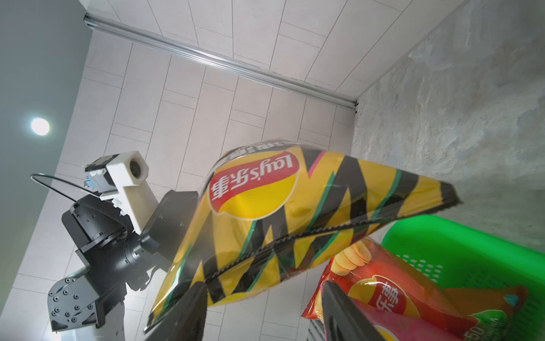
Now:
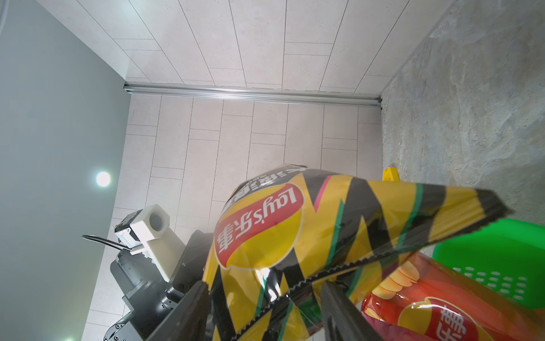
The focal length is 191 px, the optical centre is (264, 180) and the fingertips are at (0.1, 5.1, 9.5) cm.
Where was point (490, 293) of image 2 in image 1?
[419, 274]
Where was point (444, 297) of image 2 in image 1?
[386, 275]
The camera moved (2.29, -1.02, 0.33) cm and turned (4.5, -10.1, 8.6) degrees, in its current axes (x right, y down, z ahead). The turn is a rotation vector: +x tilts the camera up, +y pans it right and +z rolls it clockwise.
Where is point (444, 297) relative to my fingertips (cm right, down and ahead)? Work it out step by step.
In image 1: (386, 275)
Lens distortion: small
Without the rotation = (386, 275) rotated by (-4.5, 10.1, -8.6) degrees = (465, 285)
Parallax in x = 465 - 444 = 21 px
Pixels from centre = 465 - 264 = 201 px
Depth = (focal length × move right - pixels from centre × move ahead) / parallax = (191 × 2.29 - 201 × 0.33) / 21 = (437.39 - 66.33) / 21 = 371.06 / 21 = 17.7 cm
Right of the camera ≈ 16.8 cm
Down from the camera ≈ 10.1 cm
From the fingertips = (right, down, depth) - fingertips = (16.8, 10.1, 17.7) - (0.1, 5.1, 9.5) = (16.7, 5.0, 8.2) cm
Between the fingers? no
